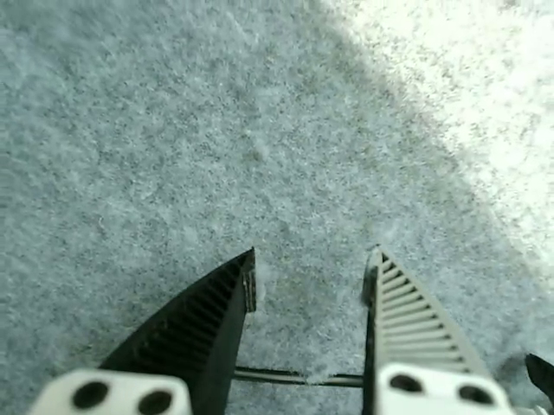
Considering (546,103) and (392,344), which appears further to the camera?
(546,103)

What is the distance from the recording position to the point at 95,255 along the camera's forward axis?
6.15 inches

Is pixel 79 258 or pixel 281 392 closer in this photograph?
pixel 79 258

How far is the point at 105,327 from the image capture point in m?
0.166

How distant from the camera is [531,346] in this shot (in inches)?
7.04

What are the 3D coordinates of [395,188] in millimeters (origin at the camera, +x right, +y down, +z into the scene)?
(45, -7, 149)

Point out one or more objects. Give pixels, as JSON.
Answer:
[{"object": "thin black cable", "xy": [286, 377]}]

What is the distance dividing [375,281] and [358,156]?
0.171 ft

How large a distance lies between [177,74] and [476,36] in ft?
0.334

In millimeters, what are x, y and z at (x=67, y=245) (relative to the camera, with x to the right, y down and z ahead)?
(-82, 15, 155)

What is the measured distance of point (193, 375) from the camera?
0.269 feet

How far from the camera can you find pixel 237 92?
0.136m

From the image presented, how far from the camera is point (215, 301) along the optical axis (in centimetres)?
11.0

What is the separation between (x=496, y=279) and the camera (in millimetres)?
165

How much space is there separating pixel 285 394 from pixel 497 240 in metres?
0.117

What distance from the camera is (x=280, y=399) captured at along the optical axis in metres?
0.187

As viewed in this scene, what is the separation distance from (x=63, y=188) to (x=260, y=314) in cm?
9.3

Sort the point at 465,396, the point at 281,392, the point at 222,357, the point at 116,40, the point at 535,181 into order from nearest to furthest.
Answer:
the point at 465,396 → the point at 222,357 → the point at 116,40 → the point at 535,181 → the point at 281,392
